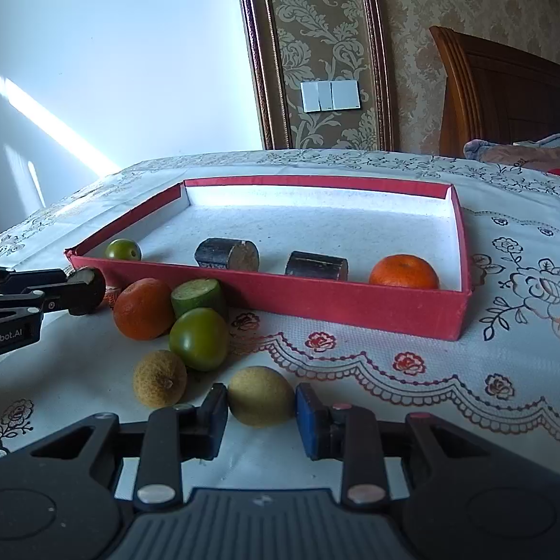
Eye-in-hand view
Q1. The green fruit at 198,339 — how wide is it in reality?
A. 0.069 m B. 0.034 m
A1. B.

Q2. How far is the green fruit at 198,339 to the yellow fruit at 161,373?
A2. 0.028 m

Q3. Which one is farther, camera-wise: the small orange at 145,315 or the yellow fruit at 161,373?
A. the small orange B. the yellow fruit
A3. A.

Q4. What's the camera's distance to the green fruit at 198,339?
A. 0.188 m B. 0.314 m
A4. A.

